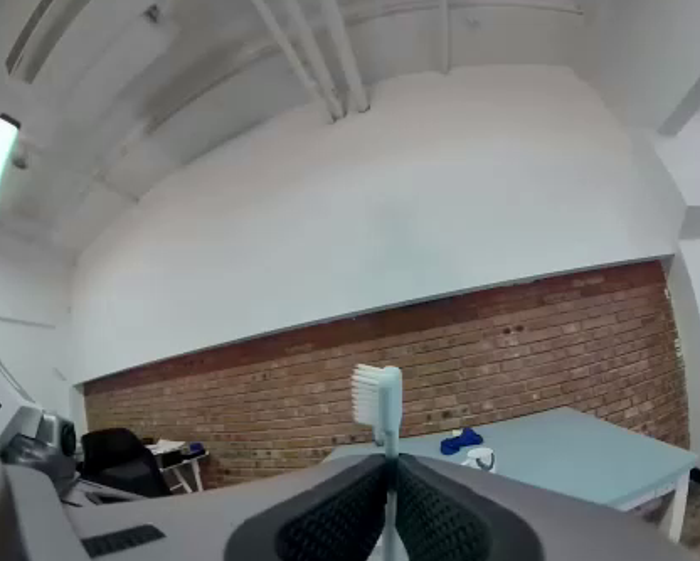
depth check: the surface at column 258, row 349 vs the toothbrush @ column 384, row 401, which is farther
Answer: The surface at column 258, row 349.
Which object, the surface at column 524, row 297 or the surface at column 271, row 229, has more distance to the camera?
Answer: The surface at column 271, row 229.
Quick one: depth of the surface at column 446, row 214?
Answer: Approx. 1.27 m.
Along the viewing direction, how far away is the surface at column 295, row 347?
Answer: Approx. 1.46 m.
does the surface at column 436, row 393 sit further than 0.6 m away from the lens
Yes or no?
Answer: Yes.
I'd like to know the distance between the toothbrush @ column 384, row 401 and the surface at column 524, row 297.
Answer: Approx. 1.39 m.
